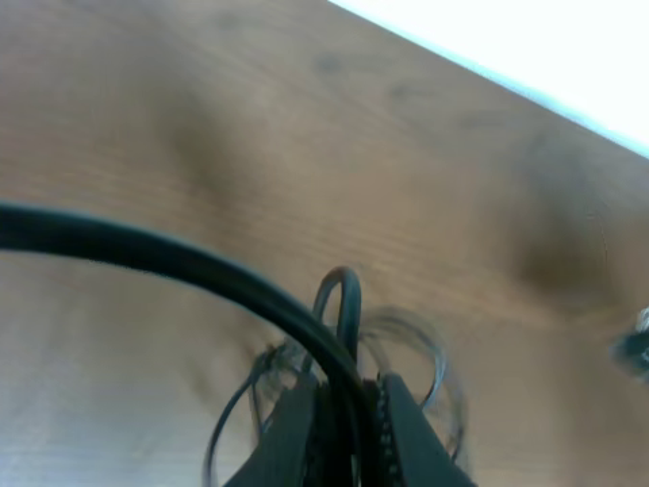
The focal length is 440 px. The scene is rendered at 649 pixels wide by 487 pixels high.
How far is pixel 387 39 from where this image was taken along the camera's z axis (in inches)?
21.26

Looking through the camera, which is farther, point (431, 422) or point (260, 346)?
point (431, 422)

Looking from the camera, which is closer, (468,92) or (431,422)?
(431,422)

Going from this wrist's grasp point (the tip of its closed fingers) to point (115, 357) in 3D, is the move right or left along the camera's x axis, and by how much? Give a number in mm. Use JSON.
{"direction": "left", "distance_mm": 156}

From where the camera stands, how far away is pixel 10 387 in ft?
0.974

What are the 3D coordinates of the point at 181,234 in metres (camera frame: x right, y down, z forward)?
(-0.117, -0.007, 0.370)

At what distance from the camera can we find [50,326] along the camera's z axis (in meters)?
0.315

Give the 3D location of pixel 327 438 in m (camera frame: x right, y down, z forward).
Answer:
(0.001, 0.037, 0.083)

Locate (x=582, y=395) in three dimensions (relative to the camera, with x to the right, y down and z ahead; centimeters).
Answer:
(32.2, 19.0, 52.5)

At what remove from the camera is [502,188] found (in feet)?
1.843

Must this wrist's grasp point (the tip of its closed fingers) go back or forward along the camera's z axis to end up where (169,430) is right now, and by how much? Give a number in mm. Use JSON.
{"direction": "forward", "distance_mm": 233}

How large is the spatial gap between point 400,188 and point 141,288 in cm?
28.3

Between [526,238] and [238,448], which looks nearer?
[238,448]

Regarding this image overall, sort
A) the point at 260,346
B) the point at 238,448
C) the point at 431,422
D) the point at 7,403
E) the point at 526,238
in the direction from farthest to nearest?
the point at 526,238 > the point at 431,422 > the point at 260,346 > the point at 238,448 > the point at 7,403

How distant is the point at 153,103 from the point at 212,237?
0.420 ft

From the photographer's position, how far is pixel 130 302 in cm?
34.0

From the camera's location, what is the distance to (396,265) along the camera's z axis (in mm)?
456

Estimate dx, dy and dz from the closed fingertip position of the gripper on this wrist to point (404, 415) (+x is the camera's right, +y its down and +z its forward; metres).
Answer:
(0.008, -0.005, -0.023)

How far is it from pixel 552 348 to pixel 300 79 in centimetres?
43.6

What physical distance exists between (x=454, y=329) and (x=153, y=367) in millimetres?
299

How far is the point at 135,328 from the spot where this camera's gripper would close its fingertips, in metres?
0.284

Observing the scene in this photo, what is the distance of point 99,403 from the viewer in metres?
0.315

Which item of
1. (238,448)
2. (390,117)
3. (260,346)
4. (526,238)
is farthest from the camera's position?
(526,238)

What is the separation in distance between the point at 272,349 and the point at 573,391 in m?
0.392

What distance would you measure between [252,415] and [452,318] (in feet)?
0.766

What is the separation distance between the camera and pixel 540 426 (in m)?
0.483

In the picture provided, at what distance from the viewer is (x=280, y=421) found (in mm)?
72
